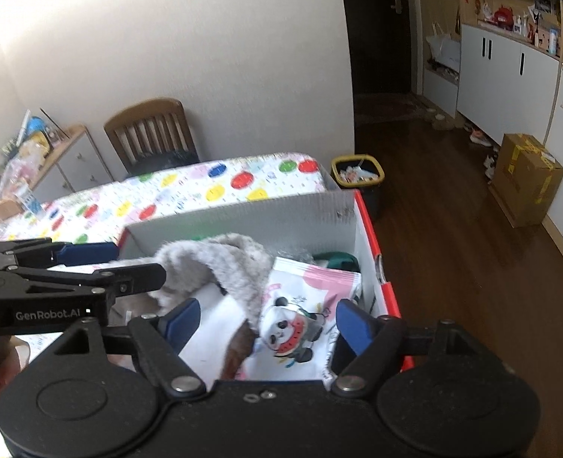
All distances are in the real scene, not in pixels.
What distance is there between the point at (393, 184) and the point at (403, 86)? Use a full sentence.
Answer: Between the point at (393, 184) and the point at (403, 86), the distance is 167 cm.
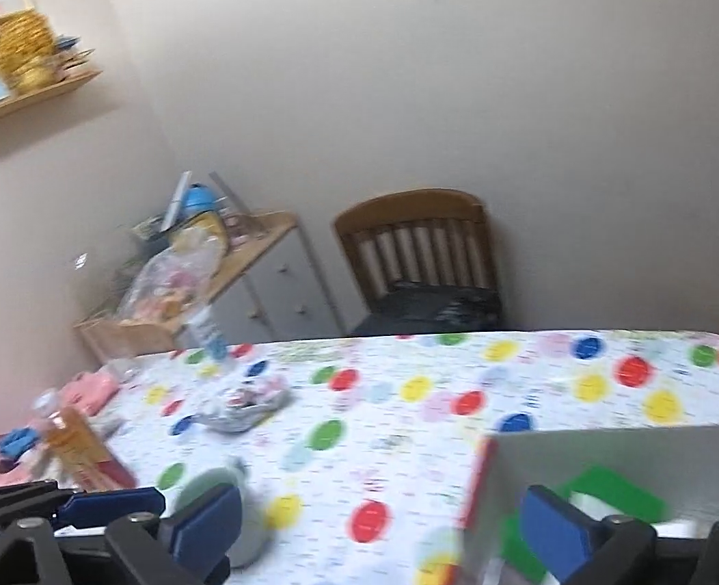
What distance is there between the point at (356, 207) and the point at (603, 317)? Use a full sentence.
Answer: Between the point at (356, 207) and the point at (603, 317), the distance is 73 cm.
